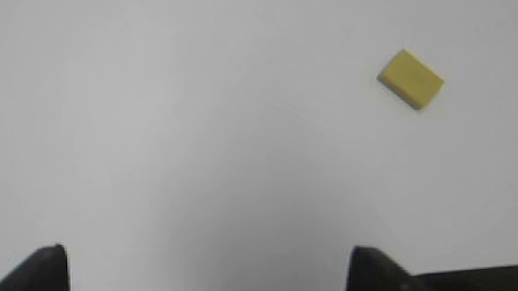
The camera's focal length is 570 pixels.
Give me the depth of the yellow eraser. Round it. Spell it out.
thirteen inches
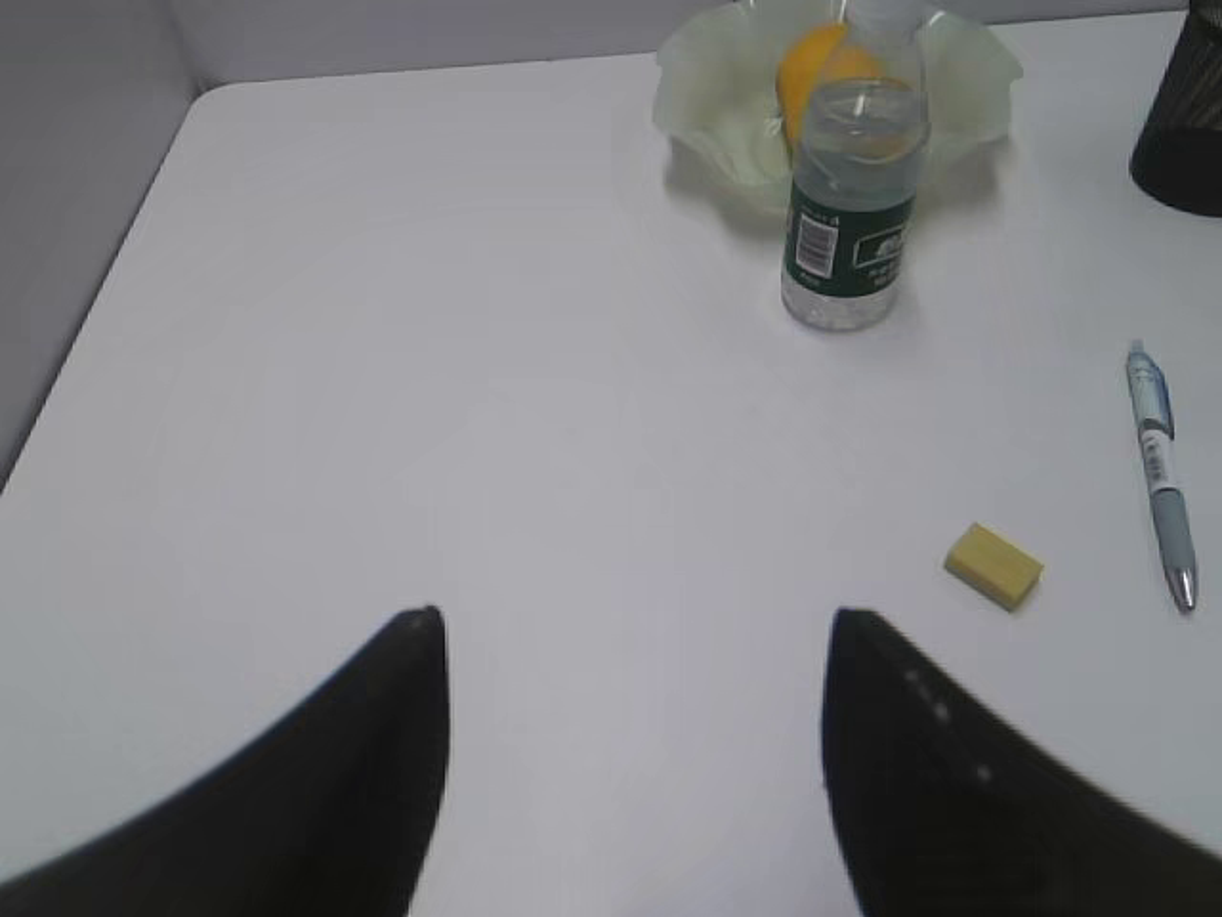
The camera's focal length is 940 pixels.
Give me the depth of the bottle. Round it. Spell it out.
sixteen inches
